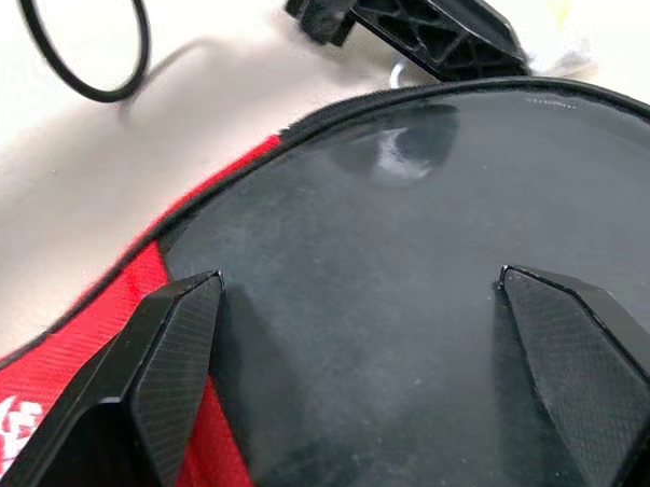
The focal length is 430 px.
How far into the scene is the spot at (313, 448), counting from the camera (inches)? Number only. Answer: 3.3
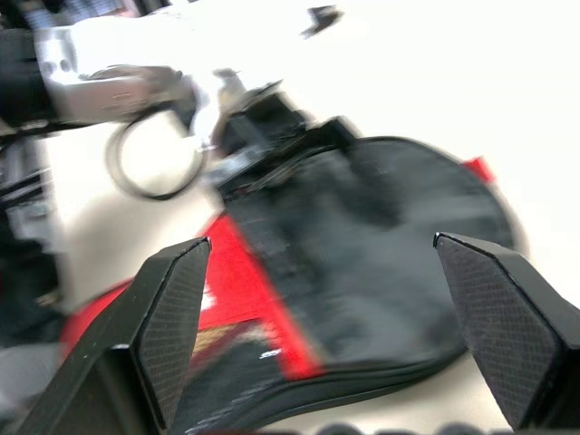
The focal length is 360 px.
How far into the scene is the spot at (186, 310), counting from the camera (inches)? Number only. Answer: 3.2
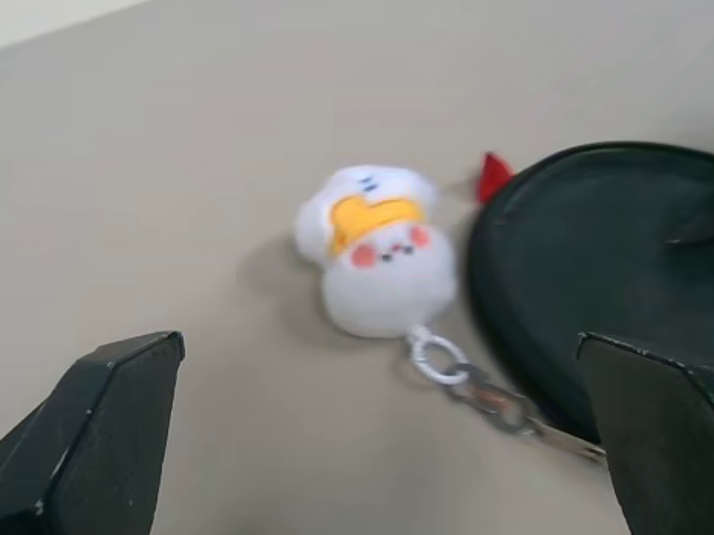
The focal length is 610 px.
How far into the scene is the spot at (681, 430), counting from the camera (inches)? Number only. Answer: 3.0
